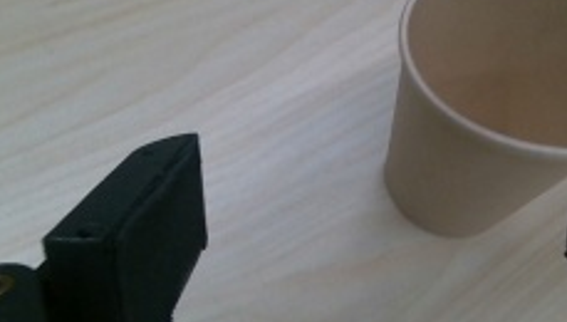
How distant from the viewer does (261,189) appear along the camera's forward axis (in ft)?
0.693

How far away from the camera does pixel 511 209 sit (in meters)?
0.173

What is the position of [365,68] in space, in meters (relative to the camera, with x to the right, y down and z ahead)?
(0.038, -0.043, 0.243)

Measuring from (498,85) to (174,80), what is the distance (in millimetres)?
134

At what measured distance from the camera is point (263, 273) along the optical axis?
0.195 m

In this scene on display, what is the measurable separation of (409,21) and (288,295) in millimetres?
103

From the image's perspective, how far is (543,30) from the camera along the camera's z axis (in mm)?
171

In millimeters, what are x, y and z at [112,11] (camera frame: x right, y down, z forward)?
(-78, -69, 253)

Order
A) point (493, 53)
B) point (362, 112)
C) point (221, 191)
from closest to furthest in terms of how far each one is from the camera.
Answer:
point (493, 53), point (221, 191), point (362, 112)

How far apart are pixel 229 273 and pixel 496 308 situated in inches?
3.85

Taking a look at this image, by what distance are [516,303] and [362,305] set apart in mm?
57

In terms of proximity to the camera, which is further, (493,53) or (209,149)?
(209,149)

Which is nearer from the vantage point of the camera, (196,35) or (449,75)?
(449,75)

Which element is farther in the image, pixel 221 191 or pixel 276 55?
pixel 276 55

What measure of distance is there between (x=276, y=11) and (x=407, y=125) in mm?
123

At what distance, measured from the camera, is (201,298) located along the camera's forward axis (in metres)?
0.191

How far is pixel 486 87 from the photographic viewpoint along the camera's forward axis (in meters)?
0.200

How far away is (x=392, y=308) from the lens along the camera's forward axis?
19.0 centimetres

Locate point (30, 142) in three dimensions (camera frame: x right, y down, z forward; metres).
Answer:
(-0.097, -0.007, 0.219)

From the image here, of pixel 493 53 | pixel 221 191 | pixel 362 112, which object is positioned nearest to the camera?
pixel 493 53

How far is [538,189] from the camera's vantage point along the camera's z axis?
0.151 meters

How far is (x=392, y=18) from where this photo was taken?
0.258m

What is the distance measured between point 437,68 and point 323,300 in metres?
0.093
